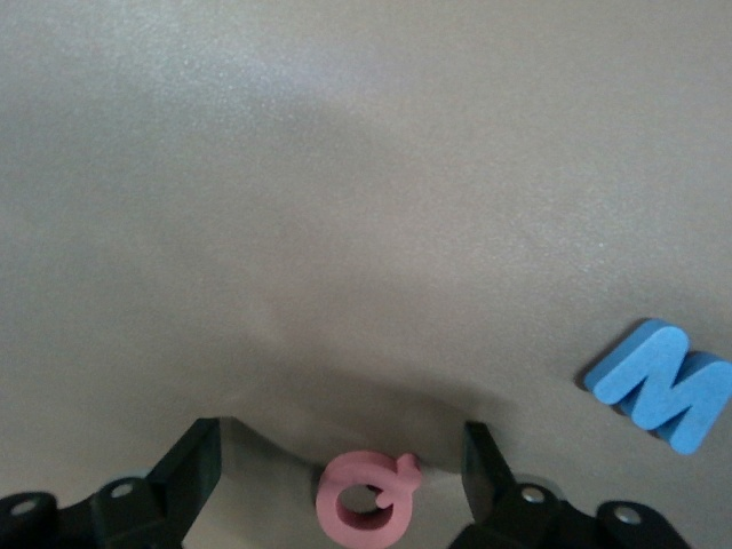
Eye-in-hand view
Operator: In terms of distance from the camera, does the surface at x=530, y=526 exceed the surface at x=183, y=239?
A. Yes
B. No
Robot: B
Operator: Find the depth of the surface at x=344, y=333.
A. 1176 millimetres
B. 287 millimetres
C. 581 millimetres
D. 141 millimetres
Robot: D
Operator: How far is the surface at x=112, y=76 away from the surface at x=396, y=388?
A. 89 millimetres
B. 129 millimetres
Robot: B
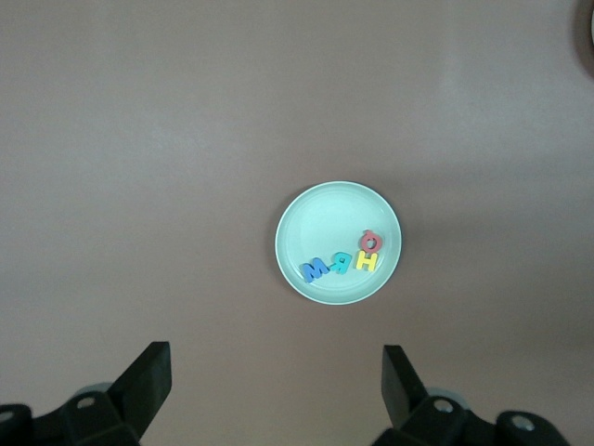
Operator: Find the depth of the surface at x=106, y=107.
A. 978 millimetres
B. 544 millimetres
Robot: B
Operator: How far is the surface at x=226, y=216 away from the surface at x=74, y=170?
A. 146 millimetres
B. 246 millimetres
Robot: B
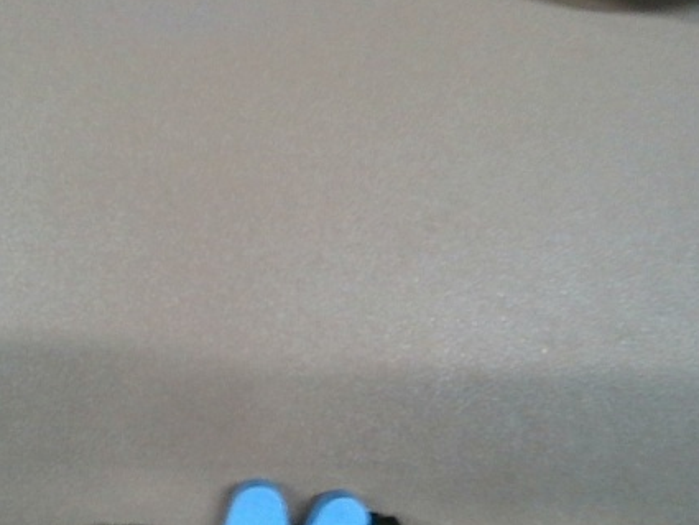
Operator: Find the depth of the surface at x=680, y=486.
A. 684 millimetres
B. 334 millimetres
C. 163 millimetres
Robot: C
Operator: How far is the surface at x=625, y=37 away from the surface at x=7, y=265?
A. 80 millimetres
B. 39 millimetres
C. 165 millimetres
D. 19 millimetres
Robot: C
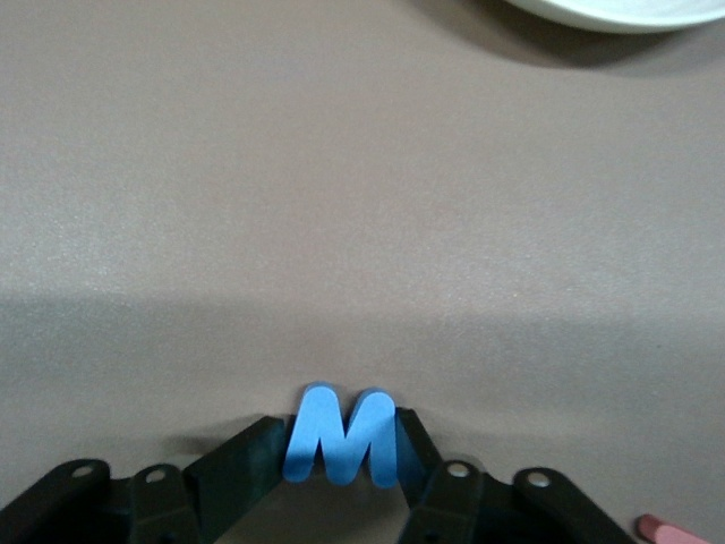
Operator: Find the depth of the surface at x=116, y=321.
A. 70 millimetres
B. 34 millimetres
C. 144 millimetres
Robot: C
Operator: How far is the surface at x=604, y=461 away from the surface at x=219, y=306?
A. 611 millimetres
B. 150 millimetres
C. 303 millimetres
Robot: B
